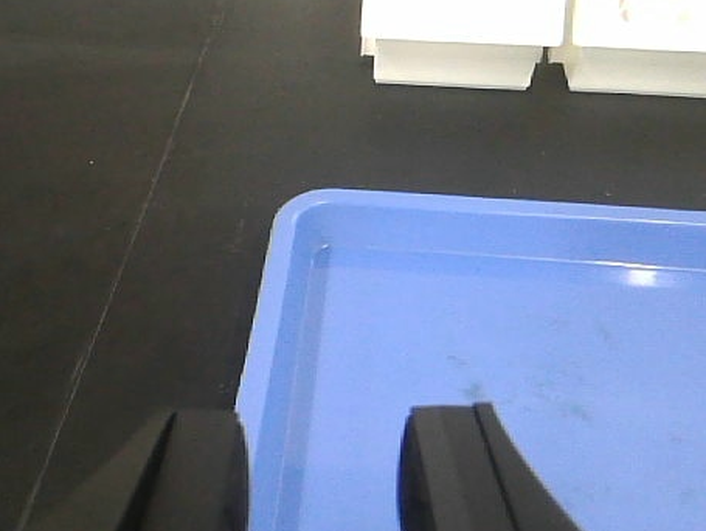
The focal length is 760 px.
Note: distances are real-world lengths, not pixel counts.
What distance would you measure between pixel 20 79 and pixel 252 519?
456 mm

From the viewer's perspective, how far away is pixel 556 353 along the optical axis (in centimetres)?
43.6

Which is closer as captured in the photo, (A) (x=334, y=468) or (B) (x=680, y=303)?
(A) (x=334, y=468)

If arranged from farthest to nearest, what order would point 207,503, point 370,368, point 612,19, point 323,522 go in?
1. point 612,19
2. point 370,368
3. point 323,522
4. point 207,503

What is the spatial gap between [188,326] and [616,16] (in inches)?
15.89

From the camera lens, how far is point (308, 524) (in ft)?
1.17

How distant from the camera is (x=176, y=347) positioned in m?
0.43

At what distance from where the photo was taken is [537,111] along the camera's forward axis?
2.029 feet

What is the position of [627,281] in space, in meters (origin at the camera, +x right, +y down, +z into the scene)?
(0.169, 0.010, 0.478)

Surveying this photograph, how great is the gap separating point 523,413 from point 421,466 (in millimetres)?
325

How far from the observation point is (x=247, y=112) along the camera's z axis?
1.994 ft

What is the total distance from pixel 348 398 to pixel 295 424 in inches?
1.27

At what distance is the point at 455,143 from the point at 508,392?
0.23 m

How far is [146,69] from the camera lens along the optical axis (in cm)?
65.2

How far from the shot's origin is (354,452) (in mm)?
385

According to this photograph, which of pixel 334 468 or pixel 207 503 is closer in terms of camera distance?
pixel 207 503

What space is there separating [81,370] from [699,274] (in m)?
0.37

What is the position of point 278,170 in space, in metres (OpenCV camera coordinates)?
(-0.054, -0.069, 0.555)

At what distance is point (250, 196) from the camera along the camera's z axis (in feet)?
1.74

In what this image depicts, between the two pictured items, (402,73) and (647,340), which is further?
(402,73)

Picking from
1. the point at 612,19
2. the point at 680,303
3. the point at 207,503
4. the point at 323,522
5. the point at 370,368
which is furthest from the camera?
the point at 612,19

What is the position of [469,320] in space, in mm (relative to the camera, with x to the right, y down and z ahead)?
(68, 33, 452)

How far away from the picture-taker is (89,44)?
676 mm
